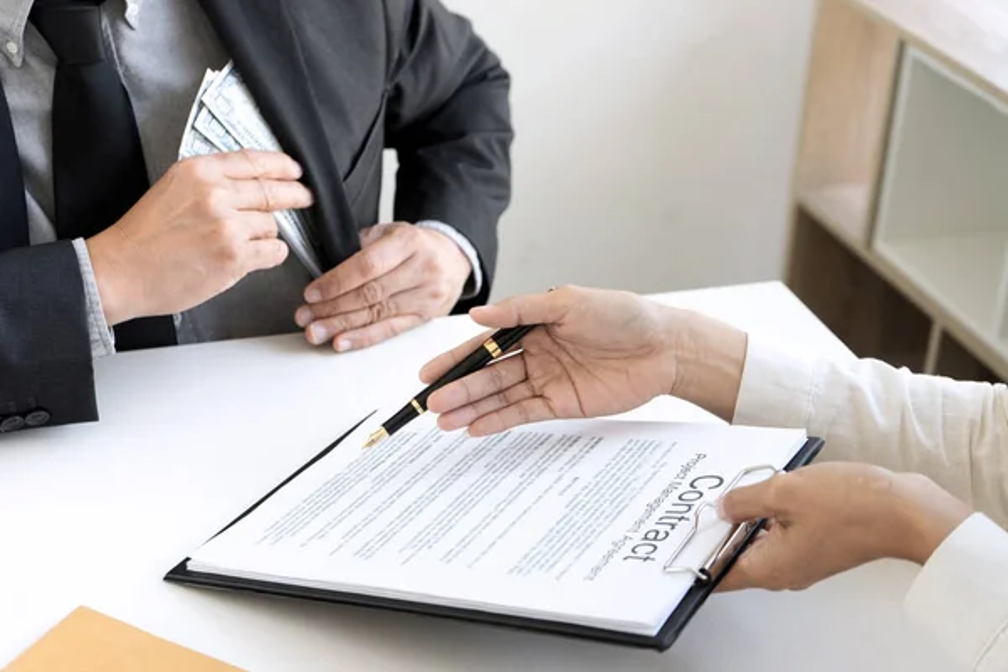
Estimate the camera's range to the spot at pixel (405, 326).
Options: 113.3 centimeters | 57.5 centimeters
113.3 centimeters

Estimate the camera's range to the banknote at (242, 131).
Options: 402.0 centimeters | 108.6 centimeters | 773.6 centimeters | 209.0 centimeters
108.6 centimeters

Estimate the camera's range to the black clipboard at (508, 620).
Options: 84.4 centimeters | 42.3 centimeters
84.4 centimeters

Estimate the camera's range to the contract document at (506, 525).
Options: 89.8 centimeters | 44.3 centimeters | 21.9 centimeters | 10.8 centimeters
89.8 centimeters

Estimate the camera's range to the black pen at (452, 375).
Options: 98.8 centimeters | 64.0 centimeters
98.8 centimeters

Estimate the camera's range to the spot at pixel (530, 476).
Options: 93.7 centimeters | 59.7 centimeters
93.7 centimeters

